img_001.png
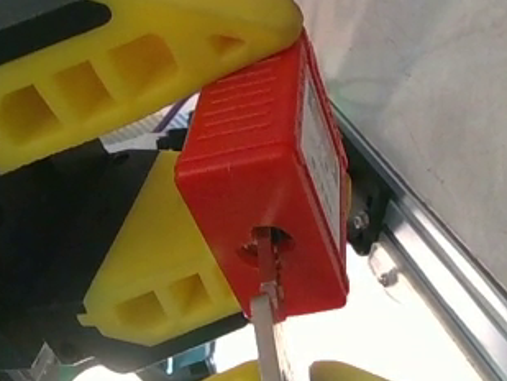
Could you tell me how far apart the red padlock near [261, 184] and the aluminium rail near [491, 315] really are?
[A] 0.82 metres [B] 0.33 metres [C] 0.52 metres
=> B
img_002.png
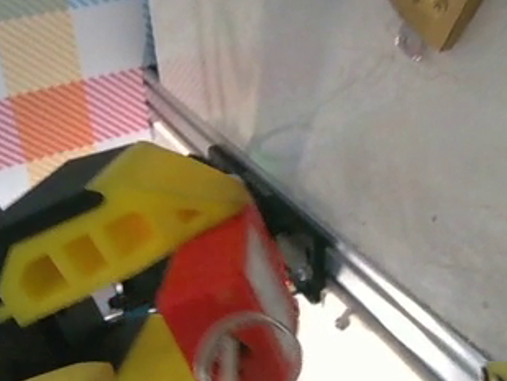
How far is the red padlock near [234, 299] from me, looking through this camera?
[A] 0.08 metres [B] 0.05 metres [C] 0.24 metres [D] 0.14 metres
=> D
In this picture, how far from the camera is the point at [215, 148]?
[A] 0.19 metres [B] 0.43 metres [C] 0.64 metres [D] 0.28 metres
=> C
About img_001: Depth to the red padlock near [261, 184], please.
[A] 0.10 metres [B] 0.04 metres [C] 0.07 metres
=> A
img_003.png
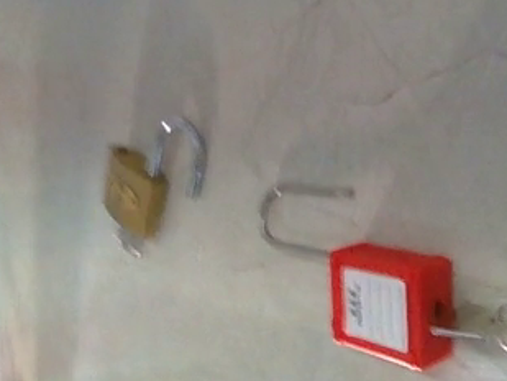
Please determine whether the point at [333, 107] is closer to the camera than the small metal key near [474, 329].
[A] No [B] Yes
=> A
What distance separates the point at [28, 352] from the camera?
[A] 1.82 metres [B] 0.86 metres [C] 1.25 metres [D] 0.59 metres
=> D
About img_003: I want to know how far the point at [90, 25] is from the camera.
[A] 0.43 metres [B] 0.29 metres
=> A
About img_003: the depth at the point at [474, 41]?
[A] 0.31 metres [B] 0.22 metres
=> B
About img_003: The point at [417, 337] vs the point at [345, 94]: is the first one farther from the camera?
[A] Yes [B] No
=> B
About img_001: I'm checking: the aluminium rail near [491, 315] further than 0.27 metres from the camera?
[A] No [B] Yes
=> B
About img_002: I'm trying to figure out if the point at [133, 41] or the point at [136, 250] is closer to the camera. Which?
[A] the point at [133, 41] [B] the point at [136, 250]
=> B
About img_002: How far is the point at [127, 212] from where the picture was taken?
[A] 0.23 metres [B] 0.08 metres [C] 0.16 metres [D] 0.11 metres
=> C
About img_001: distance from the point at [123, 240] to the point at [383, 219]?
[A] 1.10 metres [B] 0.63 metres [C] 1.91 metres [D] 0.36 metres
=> D
